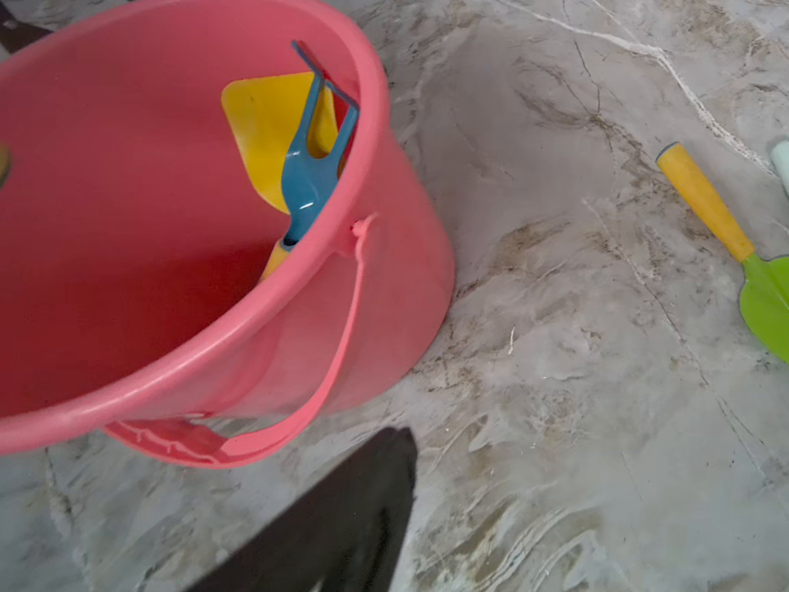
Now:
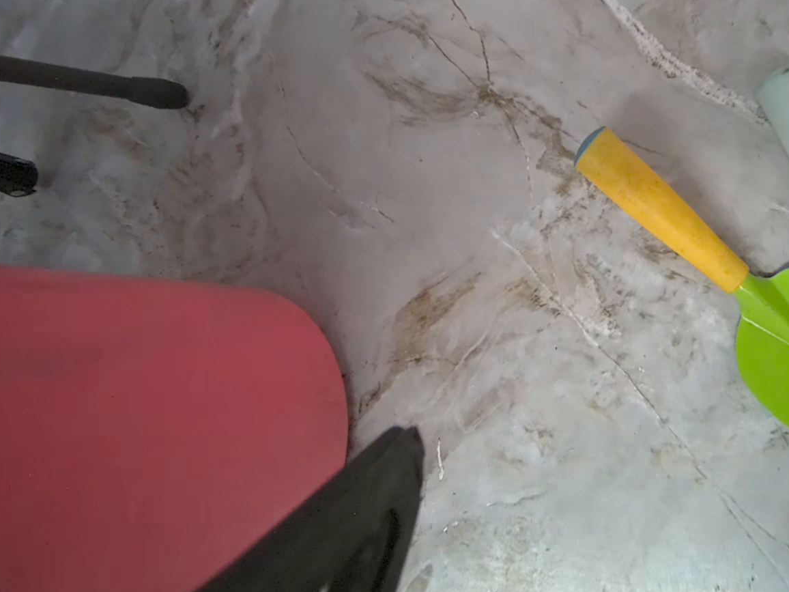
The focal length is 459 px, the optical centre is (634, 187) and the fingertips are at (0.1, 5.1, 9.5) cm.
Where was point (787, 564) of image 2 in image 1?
[759, 454]
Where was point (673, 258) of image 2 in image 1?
[704, 238]
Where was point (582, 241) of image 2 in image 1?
[644, 217]
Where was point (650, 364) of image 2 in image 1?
[679, 302]
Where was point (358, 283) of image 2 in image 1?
[478, 212]
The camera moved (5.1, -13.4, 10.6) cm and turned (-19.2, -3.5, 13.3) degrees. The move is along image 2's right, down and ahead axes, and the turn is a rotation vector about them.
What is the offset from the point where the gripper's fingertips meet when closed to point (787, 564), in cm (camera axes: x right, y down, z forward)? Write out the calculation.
In image 1: (759, 454)
Lens distortion: small
Without the rotation = (759, 454) rotated by (19.2, 3.5, -13.3) degrees = (810, 246)
Shift in y = 246 - 564 = -318 px
Pixels from centre = 246 - 187 = 59 px
Depth = (focal length * move down - pixels from centre * move ahead) / shift = (459 * (-13.4) - 59 * 10.6) / (-318) = (-6150.6 - 625.4) / (-318) = -6776 / (-318) = 21.3 cm
Right of the camera ~ 7.1 cm
Down from the camera ~ 16.3 cm
From the fingertips = (right, down, depth) - fingertips = (7.1, 16.3, 21.3) - (0.1, 5.1, 9.5) = (7.0, 11.2, 11.8) cm
If I closed now, would that point be between the fingertips? no
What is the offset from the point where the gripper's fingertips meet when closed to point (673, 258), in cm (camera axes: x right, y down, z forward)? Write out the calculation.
In image 1: (704, 238)
Lens distortion: small
Without the rotation = (704, 238) rotated by (19.2, 3.5, -13.3) degrees = (727, 61)
Shift in y = 61 - 258 = -197 px
Pixels from centre = 61 - 187 = -126 px
Depth = (focal length * move down - pixels from centre * move ahead) / shift = (459 * (-13.4) - (-126) * 10.6) / (-197) = (-6150.6 - (-1335.6)) / (-197) = -4815 / (-197) = 24.4 cm
Right of the camera ~ 2.0 cm
Down from the camera ~ 3.5 cm
From the fingertips = (right, down, depth) - fingertips = (2.0, 3.5, 24.4) - (0.1, 5.1, 9.5) = (1.9, -1.6, 14.9) cm
If I closed now, would that point be between the fingertips? no
